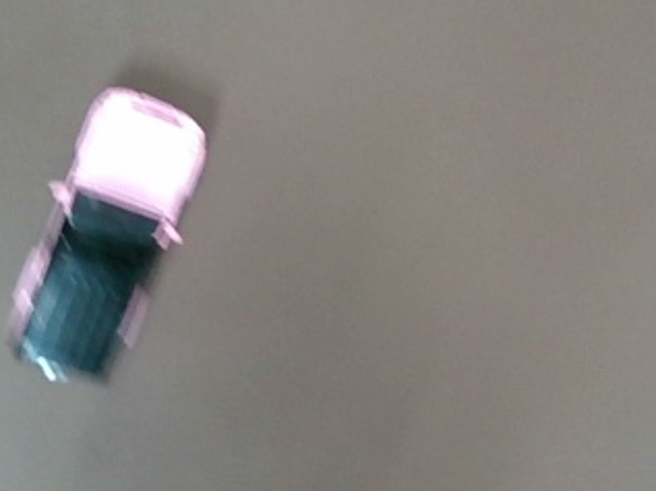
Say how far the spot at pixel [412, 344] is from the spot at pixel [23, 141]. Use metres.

Roughly 0.216 m.

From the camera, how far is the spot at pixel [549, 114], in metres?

Roughly 0.395 m.

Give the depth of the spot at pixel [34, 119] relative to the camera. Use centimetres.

Roughly 36.1 cm.

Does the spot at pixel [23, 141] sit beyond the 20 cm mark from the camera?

Yes.

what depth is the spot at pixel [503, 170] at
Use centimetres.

Roughly 40.1 cm.

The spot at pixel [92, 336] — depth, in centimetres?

Roughly 36.1 cm.

